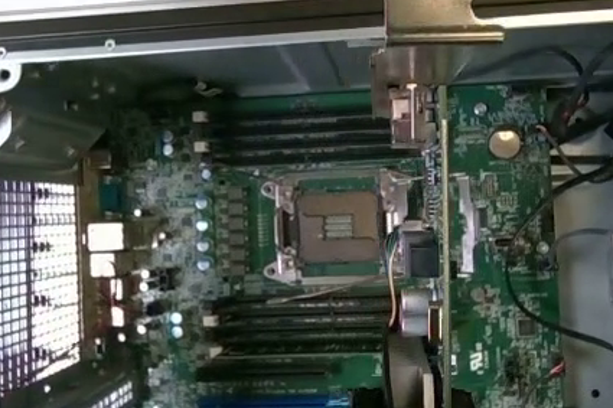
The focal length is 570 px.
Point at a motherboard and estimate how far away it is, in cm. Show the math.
Pixel: (280, 202)
Endpoints: (127, 297), (551, 267)
Span in pixels = sqrt((551 - 127)^2 + (297 - 267)^2) = 425 px
Physical span ≈ 28.5 cm
Depth = focal length * physical span / span in pixels = 570 * 28.5 / 425 = 38.2 cm
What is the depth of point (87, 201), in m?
0.373
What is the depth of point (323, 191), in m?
0.384
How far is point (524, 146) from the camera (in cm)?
37.6
